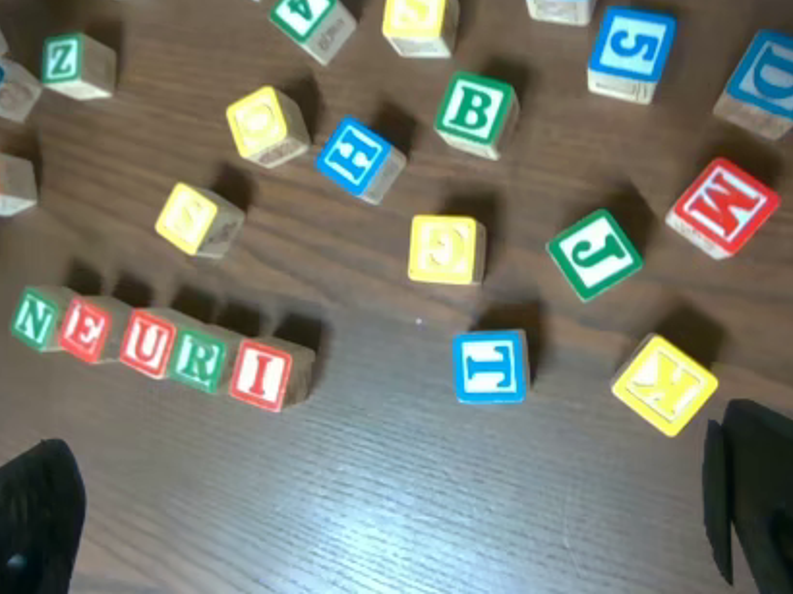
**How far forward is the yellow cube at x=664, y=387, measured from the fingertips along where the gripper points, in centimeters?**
around 13.6cm

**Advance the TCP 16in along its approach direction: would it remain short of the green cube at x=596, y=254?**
no

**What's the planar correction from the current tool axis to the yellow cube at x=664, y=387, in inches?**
4.6in to the right, 3.5in down

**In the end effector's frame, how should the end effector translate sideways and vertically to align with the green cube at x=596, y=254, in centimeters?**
9.3cm to the right, 4.5cm down

